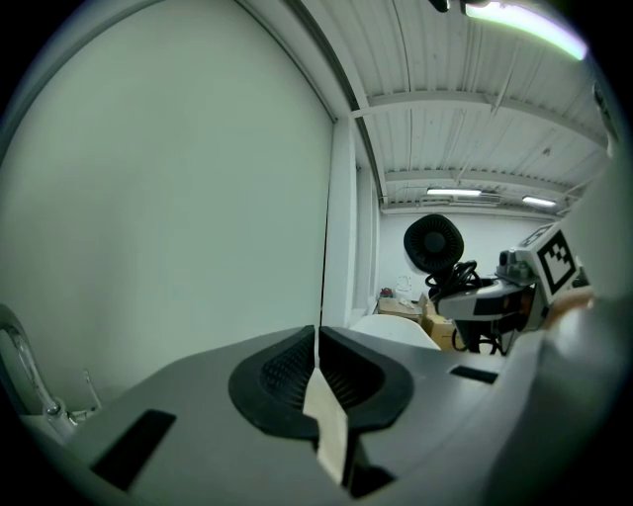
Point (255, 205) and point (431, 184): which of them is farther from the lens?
point (431, 184)

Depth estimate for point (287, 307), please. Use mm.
749

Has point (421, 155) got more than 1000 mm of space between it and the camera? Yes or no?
yes

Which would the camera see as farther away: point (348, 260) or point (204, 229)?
point (348, 260)

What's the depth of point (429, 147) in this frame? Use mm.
1782

